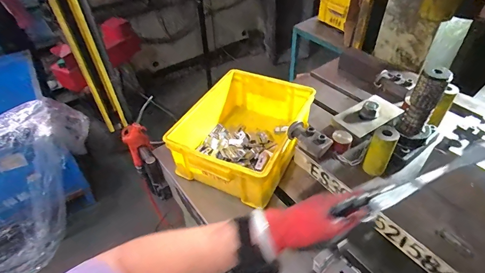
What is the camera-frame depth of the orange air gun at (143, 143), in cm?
83.7
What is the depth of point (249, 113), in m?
0.709
